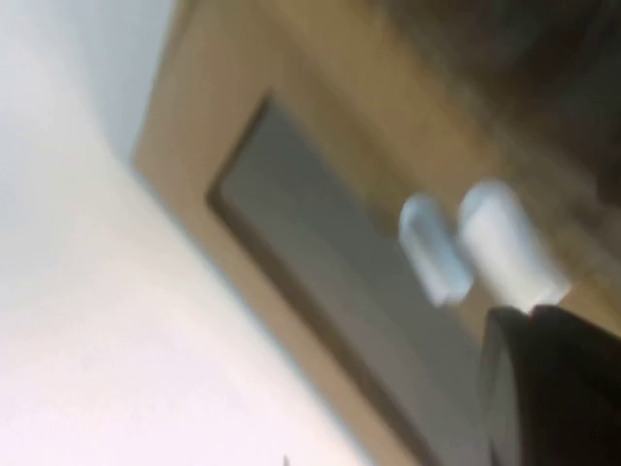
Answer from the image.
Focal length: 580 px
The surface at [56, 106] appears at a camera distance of 34.0 centimeters.
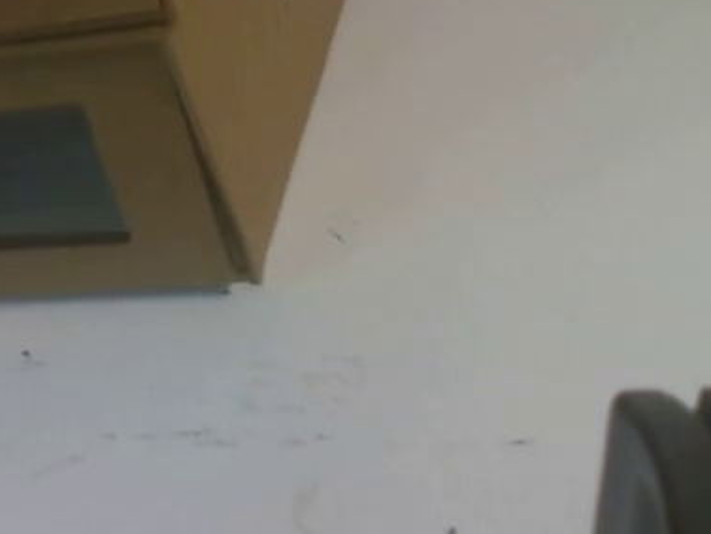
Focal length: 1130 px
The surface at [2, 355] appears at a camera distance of 55.6 centimeters.
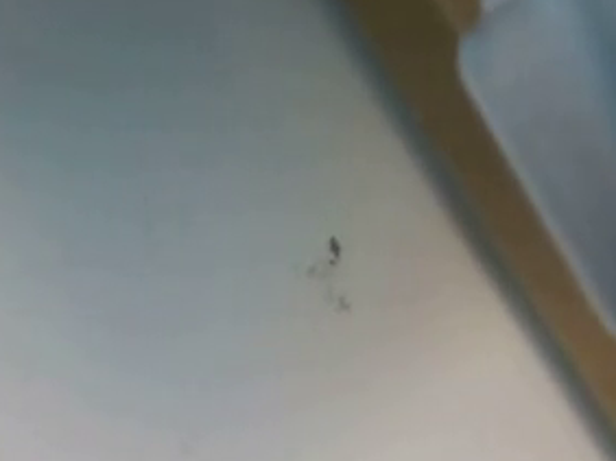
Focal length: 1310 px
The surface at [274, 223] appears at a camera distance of 28.9 centimeters.
